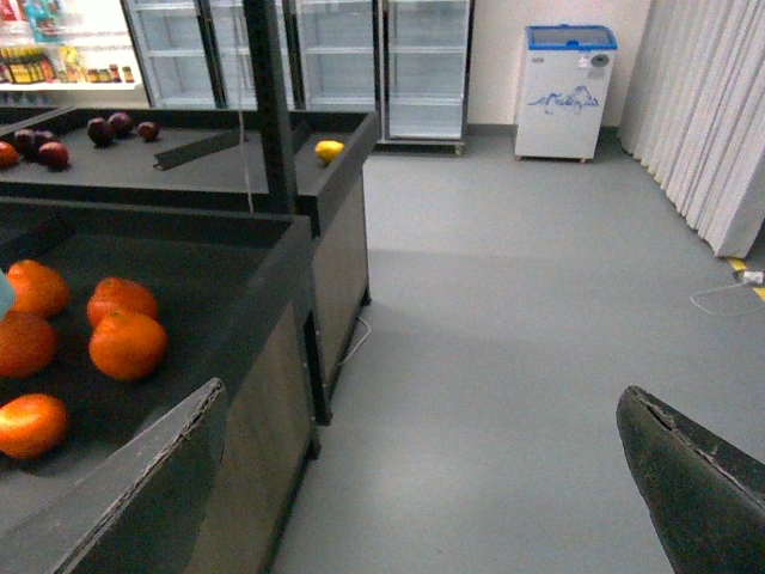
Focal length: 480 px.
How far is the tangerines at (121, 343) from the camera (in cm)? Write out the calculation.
True span ≈ 10.0 cm
Opposite edges: (92, 332), (161, 358)
Span in the image = √((161 − 92)² + (358 − 332)²) = 74 px
Distance from the camera = focal length × true span / span in the image = 480 × 10.0 / 74 = 64.9 cm
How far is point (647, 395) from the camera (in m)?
0.09
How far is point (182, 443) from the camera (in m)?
0.08
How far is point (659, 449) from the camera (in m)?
0.09
